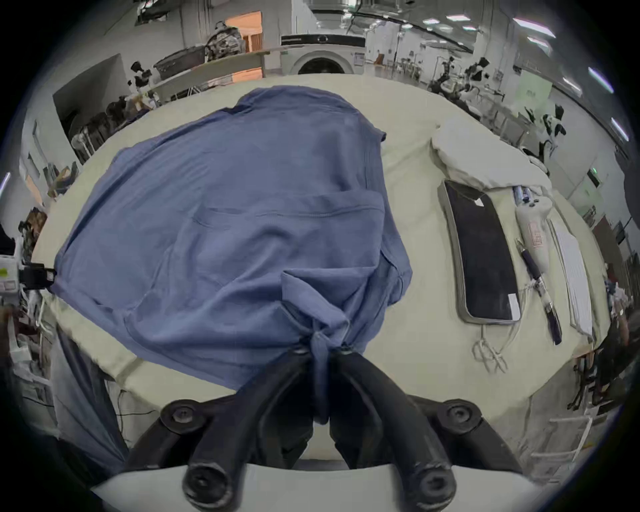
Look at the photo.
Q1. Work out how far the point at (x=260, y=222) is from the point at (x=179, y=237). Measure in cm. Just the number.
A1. 8.5

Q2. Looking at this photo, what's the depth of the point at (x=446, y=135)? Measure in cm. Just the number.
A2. 21.7

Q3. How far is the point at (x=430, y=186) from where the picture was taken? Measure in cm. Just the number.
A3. 18.6

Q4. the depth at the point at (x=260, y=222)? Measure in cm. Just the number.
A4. 14.5

